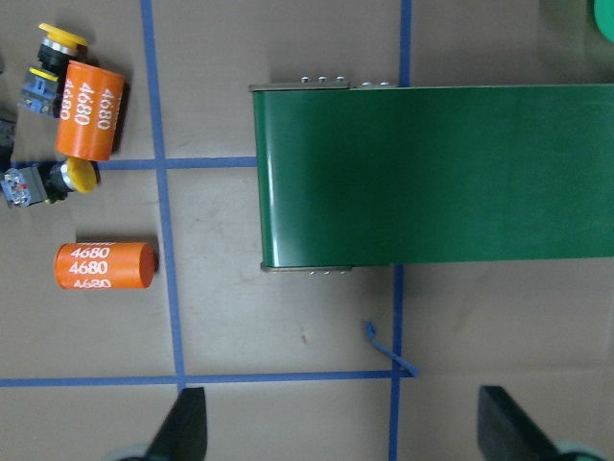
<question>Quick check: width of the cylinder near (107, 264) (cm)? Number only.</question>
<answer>4.4</answer>
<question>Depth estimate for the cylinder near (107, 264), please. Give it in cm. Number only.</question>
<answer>41.9</answer>
